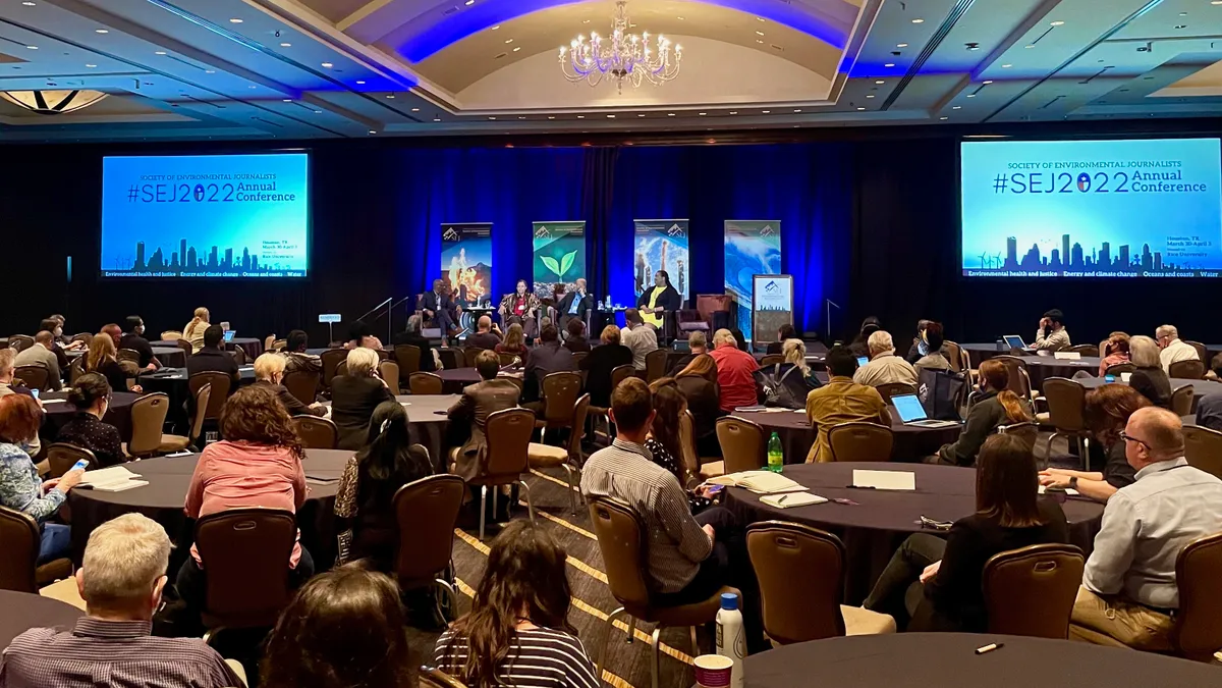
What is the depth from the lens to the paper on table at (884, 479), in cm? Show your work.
Edge pixels: (852, 479), (915, 481)
Actual span across the view ≈ 29.9 cm
Span in pixels = √((915 - 852)² + (481 - 479)²) = 63 px
Focal length ≈ 940 px
Distance = focal length × actual span / span in pixels = 940 × 29.9 / 63 = 446.1 cm
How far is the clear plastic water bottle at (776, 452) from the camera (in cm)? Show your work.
Edge pixels: (775, 431), (775, 472)
Actual span across the view ≈ 21.3 cm
Span in pixels = 472 - 431 = 41 px
Distance = focal length × actual span / span in pixels = 940 × 21.3 / 41 = 488.3 cm
